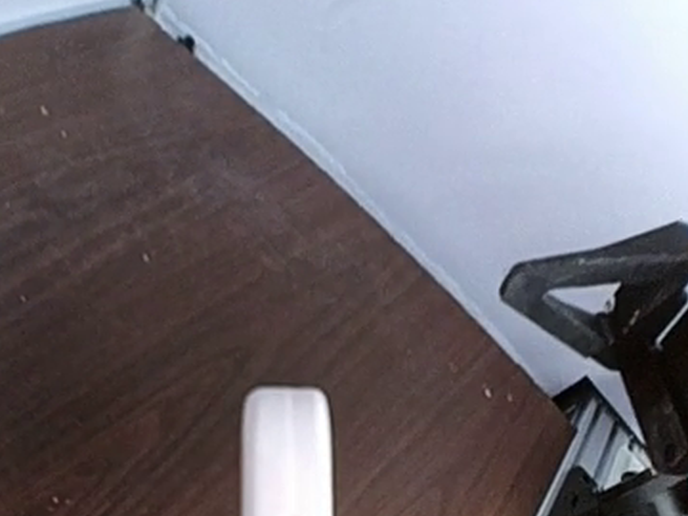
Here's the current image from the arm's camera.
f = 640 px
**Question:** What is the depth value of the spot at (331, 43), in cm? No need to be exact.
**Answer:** 69 centimetres, roughly.

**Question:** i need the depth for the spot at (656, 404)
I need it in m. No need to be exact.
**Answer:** Depth: 0.22 metres.

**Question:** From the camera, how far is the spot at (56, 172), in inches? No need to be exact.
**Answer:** The spot at (56, 172) sits about 20 inches away.

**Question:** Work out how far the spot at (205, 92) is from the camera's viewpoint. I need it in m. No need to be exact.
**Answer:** I'd say 0.67 metres.

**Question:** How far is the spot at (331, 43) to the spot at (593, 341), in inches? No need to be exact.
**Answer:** The distance is about 21 inches.

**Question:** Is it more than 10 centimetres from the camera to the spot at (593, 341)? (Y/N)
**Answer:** Y

